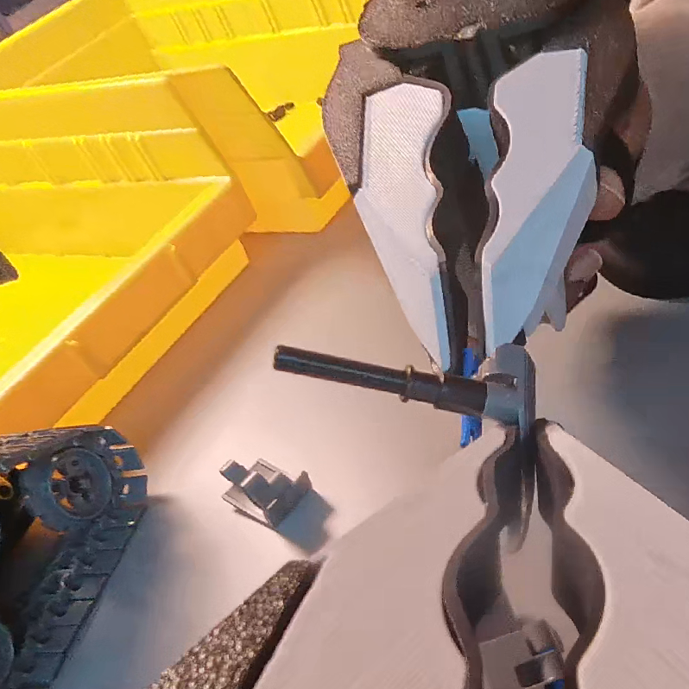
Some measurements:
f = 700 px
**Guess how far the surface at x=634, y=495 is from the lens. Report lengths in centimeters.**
Roughly 10 centimeters

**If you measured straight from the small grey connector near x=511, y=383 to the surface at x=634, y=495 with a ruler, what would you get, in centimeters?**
Roughly 5 centimeters

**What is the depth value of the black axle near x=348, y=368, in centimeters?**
Roughly 15 centimeters

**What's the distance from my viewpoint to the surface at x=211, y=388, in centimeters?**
Roughly 40 centimeters

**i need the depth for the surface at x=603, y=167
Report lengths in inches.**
Roughly 8 inches

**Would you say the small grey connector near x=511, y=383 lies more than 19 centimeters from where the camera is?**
No

